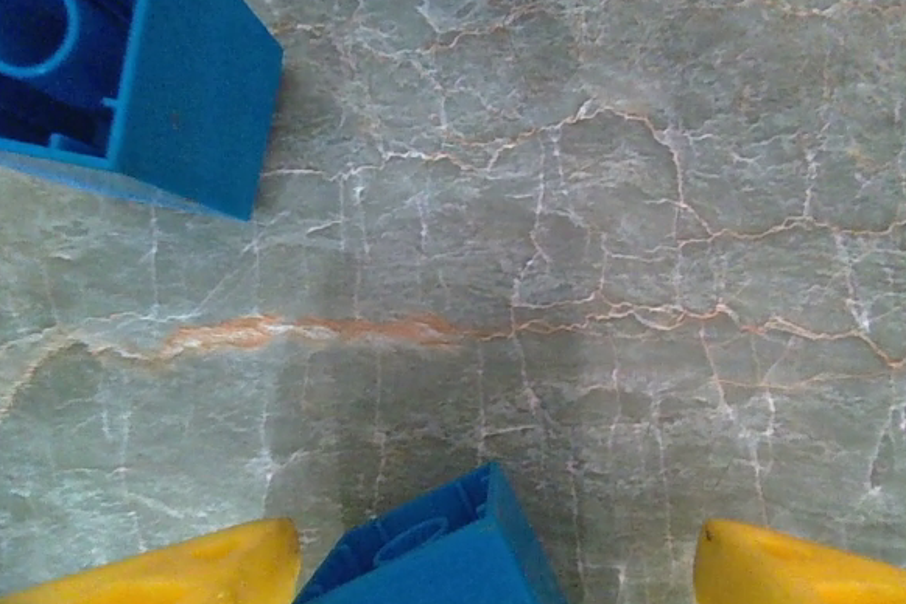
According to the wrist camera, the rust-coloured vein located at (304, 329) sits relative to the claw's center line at 0.022 meters up.
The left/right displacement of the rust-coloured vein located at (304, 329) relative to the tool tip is 0.036 meters left.
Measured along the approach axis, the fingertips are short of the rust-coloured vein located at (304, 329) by 0.031 meters.
